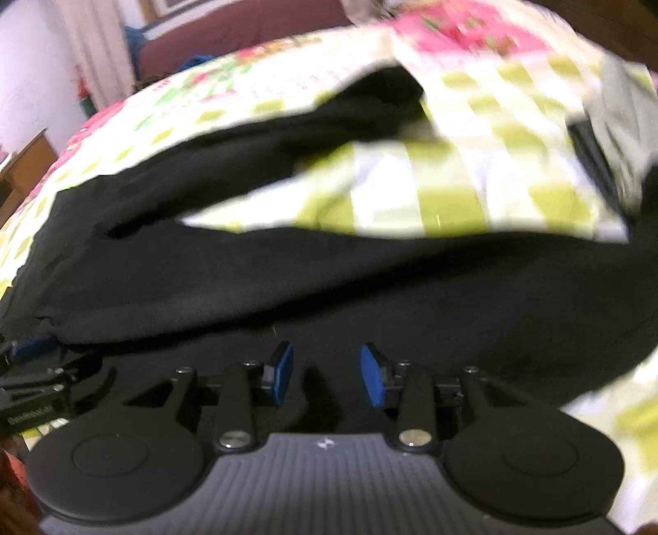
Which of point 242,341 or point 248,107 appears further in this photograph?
point 248,107

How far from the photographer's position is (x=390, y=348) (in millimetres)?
162

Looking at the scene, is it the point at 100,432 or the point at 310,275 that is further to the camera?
the point at 310,275

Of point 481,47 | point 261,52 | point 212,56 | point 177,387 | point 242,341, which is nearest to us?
point 177,387

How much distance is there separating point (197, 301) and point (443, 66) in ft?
1.854

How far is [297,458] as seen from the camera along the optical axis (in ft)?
0.167

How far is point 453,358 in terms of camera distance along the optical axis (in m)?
0.145

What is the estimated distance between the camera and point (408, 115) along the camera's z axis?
0.293 metres

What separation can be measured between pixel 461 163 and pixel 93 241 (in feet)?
1.380

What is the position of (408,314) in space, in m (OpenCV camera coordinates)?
(0.049, 0.022, 0.174)

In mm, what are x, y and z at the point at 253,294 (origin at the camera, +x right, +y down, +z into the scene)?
(-46, 12, 196)

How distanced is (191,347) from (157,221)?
0.175 meters

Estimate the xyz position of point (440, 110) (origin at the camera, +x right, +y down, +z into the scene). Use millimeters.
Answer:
(154, -220, 345)

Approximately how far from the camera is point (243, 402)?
71 mm

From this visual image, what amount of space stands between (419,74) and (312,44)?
1.509 ft

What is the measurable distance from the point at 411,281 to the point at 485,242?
5.4cm

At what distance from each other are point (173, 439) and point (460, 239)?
0.178 meters

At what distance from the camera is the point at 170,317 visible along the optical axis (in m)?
0.201

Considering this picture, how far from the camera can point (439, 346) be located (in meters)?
0.155

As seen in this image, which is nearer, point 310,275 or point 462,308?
point 462,308

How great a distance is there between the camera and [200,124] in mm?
470

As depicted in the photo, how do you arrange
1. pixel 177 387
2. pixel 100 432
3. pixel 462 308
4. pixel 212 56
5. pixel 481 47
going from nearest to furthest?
1. pixel 100 432
2. pixel 177 387
3. pixel 462 308
4. pixel 481 47
5. pixel 212 56

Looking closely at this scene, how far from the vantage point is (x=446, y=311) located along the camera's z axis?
168mm
